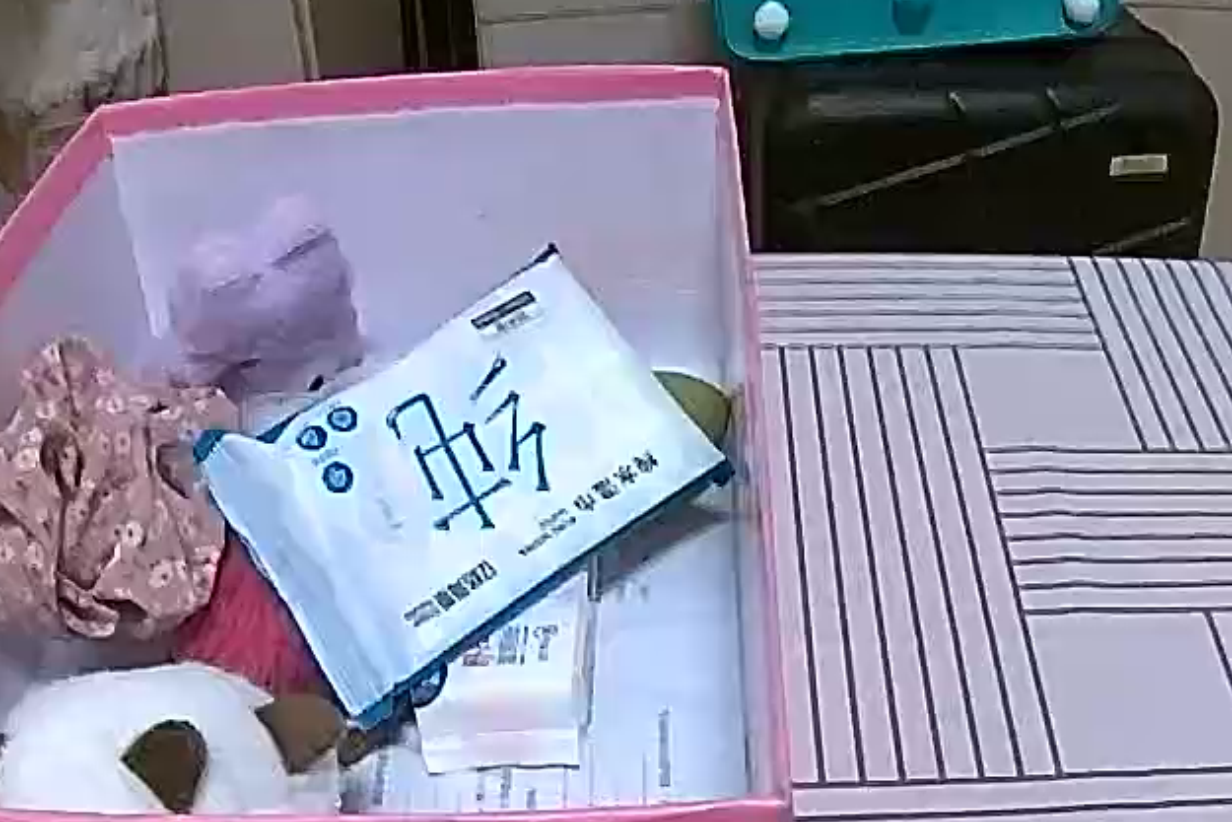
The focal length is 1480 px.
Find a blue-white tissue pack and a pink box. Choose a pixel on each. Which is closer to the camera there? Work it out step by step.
Blue-white tissue pack: at (422, 499), depth ≈ 35.6 cm
Pink box: at (444, 142), depth ≈ 42.5 cm
Compare the depths: 35.6 < 42.5
Answer: blue-white tissue pack
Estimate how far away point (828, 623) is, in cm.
39.8
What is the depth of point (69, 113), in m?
1.100
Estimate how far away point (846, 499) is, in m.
0.435
